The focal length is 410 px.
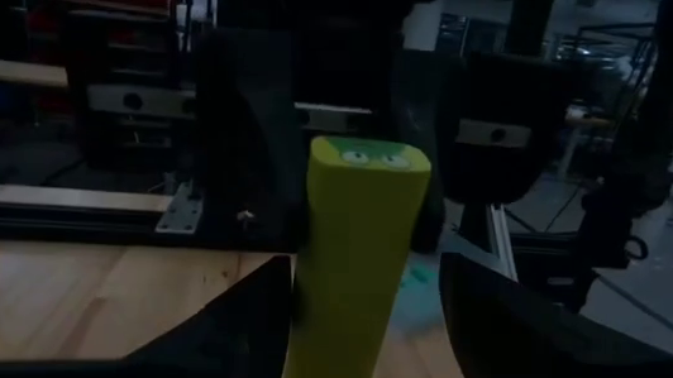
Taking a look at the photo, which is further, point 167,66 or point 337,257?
point 167,66

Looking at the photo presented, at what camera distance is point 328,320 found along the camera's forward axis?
0.10 meters

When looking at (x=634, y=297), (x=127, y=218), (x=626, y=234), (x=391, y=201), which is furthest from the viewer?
(x=634, y=297)

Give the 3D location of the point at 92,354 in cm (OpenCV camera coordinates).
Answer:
(-20.6, 14.0, 33.6)

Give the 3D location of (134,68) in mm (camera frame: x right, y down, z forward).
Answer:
(-74, -44, 149)

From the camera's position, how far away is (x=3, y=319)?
1.183 feet

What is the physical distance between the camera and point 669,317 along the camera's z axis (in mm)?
2169

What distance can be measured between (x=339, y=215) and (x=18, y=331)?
1.319 ft

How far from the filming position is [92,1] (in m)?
3.23

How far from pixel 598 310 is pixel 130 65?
8.402 ft

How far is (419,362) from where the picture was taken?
38.4 centimetres

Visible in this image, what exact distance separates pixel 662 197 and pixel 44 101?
12.927 ft

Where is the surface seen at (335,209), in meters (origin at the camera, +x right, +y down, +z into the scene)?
(0.000, 0.004, 0.084)

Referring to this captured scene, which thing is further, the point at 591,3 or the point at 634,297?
the point at 591,3

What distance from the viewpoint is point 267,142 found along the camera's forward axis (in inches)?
3.98

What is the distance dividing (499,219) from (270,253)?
1.031ft

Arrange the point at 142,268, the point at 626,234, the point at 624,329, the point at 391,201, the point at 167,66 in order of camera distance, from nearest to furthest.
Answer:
the point at 391,201, the point at 167,66, the point at 142,268, the point at 626,234, the point at 624,329

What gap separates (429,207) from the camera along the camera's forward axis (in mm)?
88

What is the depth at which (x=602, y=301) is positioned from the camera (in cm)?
223.4

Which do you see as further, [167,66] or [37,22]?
[37,22]

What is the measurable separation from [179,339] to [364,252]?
4.2 cm

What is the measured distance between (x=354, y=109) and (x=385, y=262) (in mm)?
87

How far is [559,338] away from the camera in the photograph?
6.2 cm
